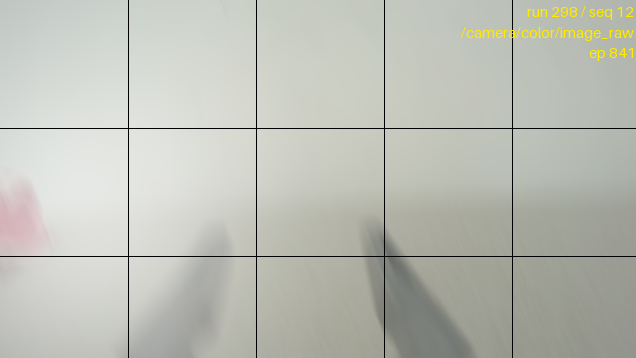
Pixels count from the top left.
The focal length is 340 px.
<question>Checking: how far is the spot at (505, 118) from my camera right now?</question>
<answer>47.3 centimeters</answer>
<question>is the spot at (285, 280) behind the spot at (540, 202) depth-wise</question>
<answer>No</answer>
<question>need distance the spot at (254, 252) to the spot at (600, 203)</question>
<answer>32.7 centimeters</answer>
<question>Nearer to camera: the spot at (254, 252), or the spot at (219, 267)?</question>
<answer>The spot at (219, 267)</answer>
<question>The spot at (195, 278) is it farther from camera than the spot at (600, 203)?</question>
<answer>No</answer>
